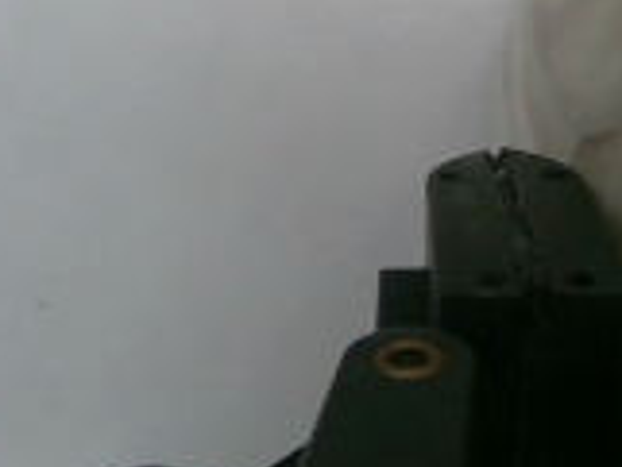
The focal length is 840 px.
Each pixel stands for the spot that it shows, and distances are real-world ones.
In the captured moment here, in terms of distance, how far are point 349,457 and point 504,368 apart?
23 millimetres

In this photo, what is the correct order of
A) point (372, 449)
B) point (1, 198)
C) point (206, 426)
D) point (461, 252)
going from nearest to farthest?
point (372, 449) < point (461, 252) < point (206, 426) < point (1, 198)

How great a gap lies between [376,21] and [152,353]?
76 millimetres

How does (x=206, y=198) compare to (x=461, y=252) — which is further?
(x=206, y=198)

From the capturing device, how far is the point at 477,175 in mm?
106

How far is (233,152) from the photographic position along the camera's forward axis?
0.502ft

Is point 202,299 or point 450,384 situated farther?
point 202,299

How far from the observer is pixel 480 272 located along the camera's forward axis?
3.24 inches

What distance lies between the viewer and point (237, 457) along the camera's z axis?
0.13 metres

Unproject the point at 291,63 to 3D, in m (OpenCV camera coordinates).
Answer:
(-0.003, -0.033, 0.160)

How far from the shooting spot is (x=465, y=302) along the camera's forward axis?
0.259ft

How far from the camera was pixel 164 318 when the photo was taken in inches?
5.53

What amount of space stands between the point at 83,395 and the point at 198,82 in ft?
0.20

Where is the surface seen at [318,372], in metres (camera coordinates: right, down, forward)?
(0.002, 0.022, 0.134)

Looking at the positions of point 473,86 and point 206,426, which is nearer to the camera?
point 206,426

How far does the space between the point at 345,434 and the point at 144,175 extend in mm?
96

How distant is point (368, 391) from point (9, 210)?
10.0 centimetres

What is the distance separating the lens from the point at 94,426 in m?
0.13

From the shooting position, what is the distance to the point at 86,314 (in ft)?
0.47

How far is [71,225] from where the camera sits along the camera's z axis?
149 millimetres

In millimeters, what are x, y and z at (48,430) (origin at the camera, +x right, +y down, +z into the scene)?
(-38, 29, 134)

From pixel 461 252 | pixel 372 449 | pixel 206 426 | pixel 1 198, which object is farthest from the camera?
pixel 1 198

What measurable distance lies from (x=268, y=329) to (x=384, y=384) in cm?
6.9
